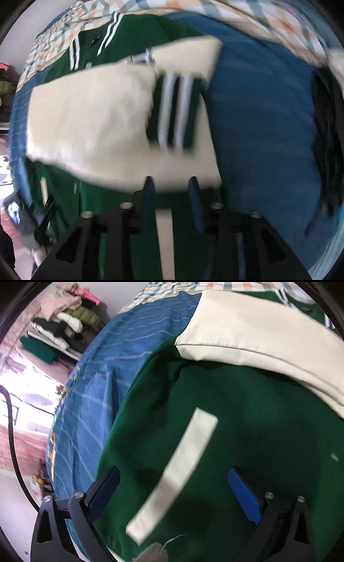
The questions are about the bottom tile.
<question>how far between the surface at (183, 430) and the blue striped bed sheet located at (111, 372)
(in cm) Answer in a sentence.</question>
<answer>Taking depth into account, the surface at (183, 430) and the blue striped bed sheet located at (111, 372) are 21 centimetres apart.</answer>
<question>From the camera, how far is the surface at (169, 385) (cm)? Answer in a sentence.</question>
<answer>By my estimate, the surface at (169, 385) is 15 centimetres from the camera.</answer>
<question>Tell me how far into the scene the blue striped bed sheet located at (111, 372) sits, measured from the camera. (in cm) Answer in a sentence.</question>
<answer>Looking through the camera, the blue striped bed sheet located at (111, 372) is about 23 centimetres away.</answer>
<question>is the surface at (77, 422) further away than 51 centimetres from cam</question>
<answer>no</answer>
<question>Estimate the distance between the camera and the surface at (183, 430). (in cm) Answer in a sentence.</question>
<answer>The camera is separated from the surface at (183, 430) by 13 centimetres.</answer>
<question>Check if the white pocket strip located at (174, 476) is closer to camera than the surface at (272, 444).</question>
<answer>no</answer>
